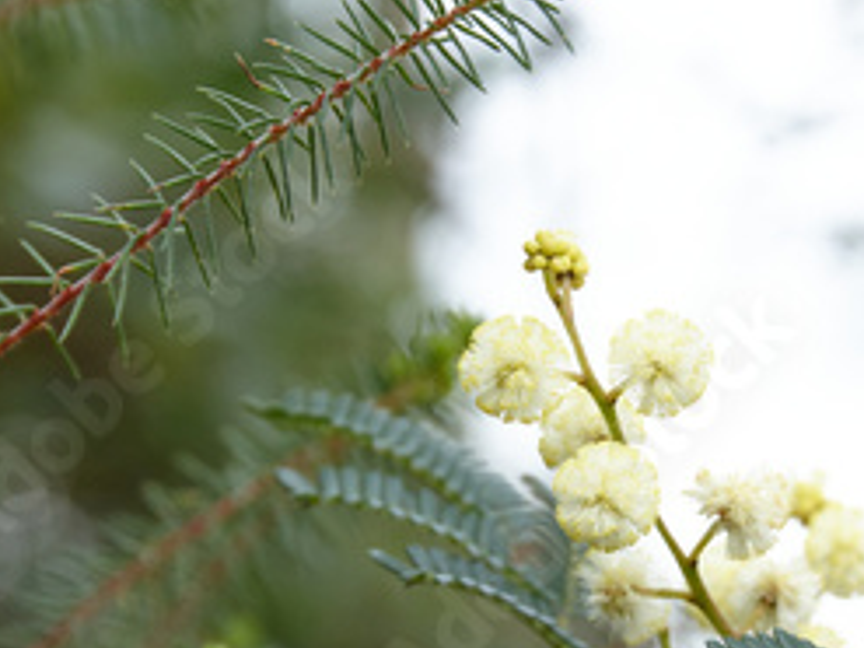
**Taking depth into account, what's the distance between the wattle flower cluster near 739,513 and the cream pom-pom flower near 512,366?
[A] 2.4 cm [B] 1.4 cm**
[A]

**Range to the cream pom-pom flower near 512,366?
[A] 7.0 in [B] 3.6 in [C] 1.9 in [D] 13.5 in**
[A]

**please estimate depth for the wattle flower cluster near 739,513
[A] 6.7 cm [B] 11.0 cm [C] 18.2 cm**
[C]

